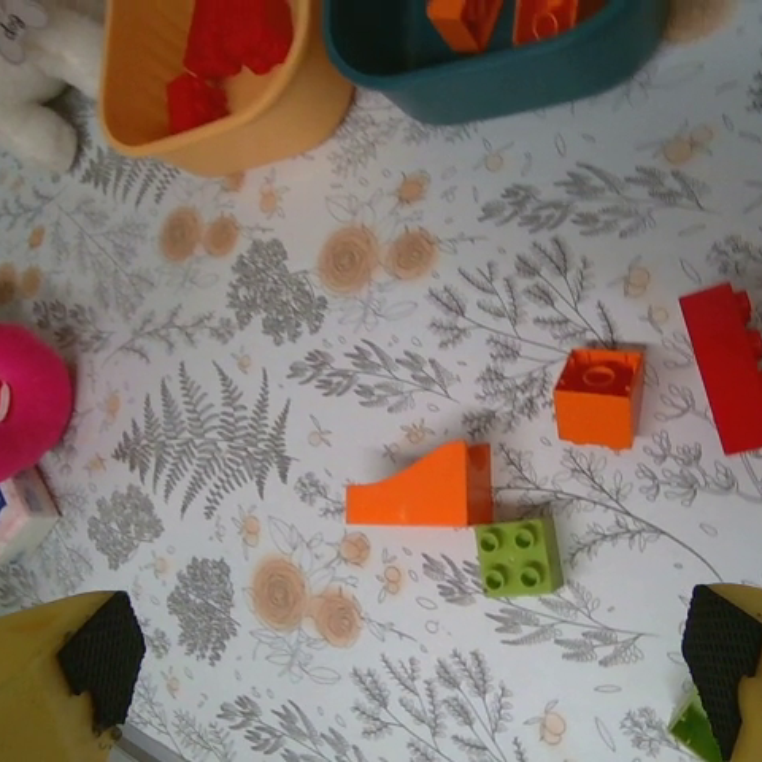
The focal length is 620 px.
Suppose the image is rotated so its left edge becomes the top edge. Would the orange wedge seen at (419, 488) be below or above the loose red brick seen at (732, 369)?
[A] above
[B] below
A
Would choosing the lime green brick seen at (521, 554) be an error if the request was for whichever of the lime green brick seen at (521, 554) and the loose red brick seen at (732, 369) is further left in the image?
[A] yes
[B] no
B
With col = int(2 * x / width), which index would the lime green brick seen at (521, 554) get, column 0 or column 1?
[A] column 1
[B] column 0
A
If the orange wedge seen at (419, 488) and the orange square brick seen at (597, 396) traded places in a tray, with the orange square brick seen at (597, 396) moving to where the orange wedge seen at (419, 488) is, which way in the image would the orange square brick seen at (597, 396) move, right or left?
[A] right
[B] left
B
